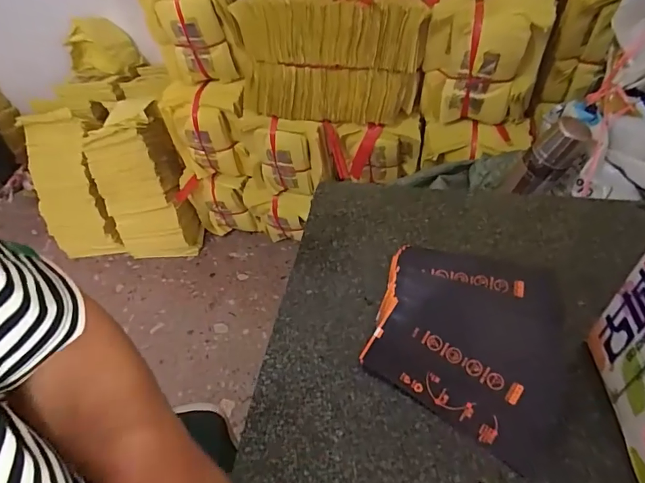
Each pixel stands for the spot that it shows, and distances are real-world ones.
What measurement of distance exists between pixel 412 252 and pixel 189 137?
947mm

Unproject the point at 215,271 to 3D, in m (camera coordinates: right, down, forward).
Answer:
(-0.356, 0.100, 1.385)

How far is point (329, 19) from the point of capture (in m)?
0.876

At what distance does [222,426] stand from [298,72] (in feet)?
2.643

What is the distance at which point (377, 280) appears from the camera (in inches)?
15.00

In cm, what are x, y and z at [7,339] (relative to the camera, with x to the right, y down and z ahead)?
(-17.6, 5.5, 23.2)

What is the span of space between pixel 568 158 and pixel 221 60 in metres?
0.852

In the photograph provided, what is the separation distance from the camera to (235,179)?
4.236ft

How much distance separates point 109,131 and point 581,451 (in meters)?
1.330

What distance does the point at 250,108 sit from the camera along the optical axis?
3.537 ft

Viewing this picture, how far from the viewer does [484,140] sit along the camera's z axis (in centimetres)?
95.2

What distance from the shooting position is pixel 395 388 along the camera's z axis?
1.036 feet

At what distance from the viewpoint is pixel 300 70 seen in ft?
3.113

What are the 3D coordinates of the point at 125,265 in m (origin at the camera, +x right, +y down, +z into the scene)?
(-0.687, 0.082, 1.447)

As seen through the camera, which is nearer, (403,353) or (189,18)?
(403,353)

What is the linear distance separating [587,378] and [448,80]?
0.736m

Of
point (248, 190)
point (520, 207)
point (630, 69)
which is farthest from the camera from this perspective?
point (248, 190)

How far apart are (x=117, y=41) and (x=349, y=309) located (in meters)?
1.601

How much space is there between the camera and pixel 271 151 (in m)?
1.104

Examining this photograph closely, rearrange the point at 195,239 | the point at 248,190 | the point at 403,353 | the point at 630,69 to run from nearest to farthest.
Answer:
the point at 403,353
the point at 630,69
the point at 248,190
the point at 195,239

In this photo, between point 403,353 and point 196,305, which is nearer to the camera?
point 403,353

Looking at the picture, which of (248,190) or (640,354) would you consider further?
(248,190)

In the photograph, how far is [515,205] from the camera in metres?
0.433
